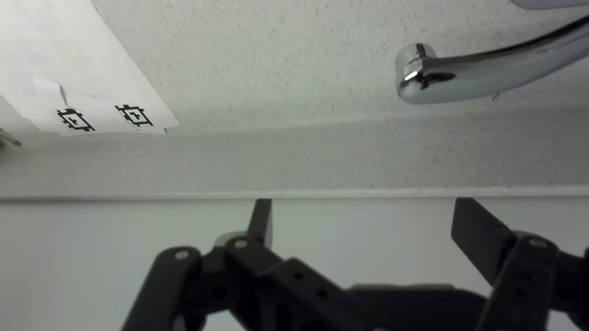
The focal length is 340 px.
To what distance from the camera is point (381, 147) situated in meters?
0.363

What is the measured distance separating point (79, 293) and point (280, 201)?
0.749ft

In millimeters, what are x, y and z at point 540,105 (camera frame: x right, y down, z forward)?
(244, -61, 337)

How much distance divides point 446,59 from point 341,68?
0.604 ft

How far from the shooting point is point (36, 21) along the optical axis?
36.1cm

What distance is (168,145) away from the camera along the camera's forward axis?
0.463 m

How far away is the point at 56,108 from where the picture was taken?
0.474m

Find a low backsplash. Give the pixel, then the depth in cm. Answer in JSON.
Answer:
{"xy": [295, 156], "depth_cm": 38.7}

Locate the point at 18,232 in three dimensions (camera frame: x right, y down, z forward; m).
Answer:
(-0.360, 0.087, 0.439)

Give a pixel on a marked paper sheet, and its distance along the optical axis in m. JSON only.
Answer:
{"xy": [55, 60], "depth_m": 0.400}

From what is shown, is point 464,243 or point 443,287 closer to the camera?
point 443,287

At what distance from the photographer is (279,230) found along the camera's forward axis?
0.337 m

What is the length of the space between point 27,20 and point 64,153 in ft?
0.728

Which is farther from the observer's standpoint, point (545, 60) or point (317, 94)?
point (317, 94)

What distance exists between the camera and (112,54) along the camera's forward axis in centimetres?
37.9

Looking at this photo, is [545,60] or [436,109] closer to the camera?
[545,60]

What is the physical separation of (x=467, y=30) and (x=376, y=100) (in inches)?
4.29

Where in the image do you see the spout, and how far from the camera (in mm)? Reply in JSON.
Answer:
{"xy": [487, 80], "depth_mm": 170}

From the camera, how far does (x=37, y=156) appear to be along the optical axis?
540 millimetres

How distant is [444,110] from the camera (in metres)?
0.364
